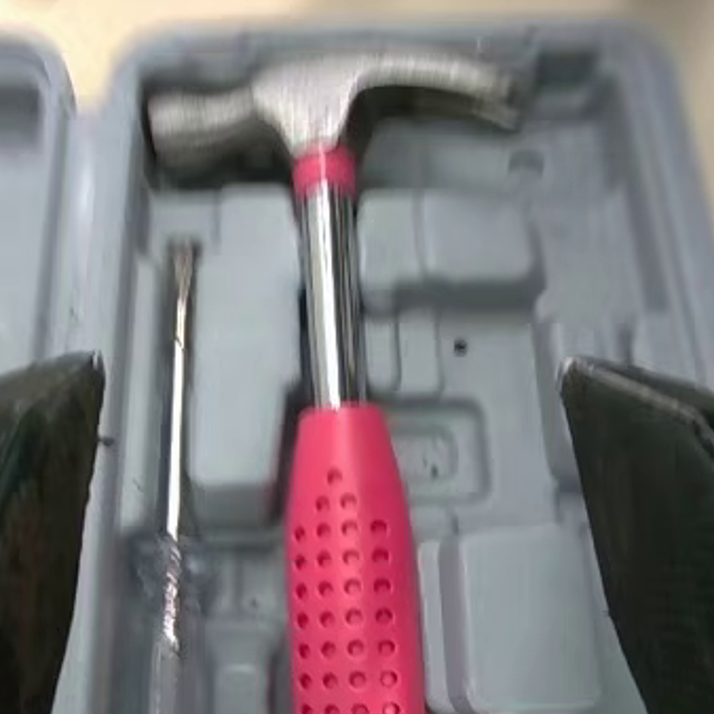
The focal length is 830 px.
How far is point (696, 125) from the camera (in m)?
0.179
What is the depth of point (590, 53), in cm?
17.3
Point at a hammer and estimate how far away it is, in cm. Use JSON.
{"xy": [305, 106], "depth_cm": 16.8}
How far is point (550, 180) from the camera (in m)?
0.169
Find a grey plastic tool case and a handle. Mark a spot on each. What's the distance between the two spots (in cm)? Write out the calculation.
Grey plastic tool case: pixel (550, 241), depth: about 16.4 cm
Handle: pixel (347, 527), depth: about 13.5 cm
Offset across the image: about 6.7 cm
Depth offset = 16.4 - 13.5 = 2.9 cm
Total distance = sqrt(offset across the image^2 + depth offset^2) = sqrt(6.7^2 + 2.9^2) = 7.3 cm
